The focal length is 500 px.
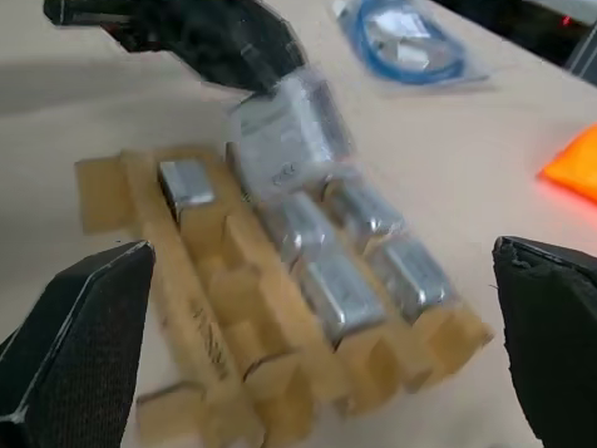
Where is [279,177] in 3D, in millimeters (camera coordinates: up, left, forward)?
(20, 8, 205)

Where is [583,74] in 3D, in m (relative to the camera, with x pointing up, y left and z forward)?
(0.231, -0.441, 0.776)

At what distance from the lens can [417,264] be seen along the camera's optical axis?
264 millimetres

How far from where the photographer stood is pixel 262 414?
0.709ft

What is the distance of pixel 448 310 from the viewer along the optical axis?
250mm

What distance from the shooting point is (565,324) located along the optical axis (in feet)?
0.25

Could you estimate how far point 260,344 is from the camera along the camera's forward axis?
0.792 ft

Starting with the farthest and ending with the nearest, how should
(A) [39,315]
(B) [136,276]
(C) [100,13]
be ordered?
(C) [100,13], (B) [136,276], (A) [39,315]

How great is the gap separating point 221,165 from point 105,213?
0.07 metres

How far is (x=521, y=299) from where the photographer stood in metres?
0.09

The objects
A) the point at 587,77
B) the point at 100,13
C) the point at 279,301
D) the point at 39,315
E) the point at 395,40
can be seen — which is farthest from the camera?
the point at 587,77

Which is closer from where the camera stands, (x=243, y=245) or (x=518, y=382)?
(x=518, y=382)

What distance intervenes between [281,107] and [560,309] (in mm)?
139

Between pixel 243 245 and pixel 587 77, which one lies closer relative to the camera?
pixel 243 245

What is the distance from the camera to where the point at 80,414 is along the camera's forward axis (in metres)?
0.07

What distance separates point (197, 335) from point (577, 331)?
0.17 meters

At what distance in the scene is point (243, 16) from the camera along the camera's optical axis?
195 mm

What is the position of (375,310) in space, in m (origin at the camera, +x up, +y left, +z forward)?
(-0.040, -0.036, 0.234)

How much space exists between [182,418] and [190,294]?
5.6cm

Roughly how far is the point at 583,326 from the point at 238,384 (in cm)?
15.9

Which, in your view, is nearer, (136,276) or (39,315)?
(39,315)

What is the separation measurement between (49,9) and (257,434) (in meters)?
0.20

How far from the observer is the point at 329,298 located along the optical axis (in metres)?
0.23
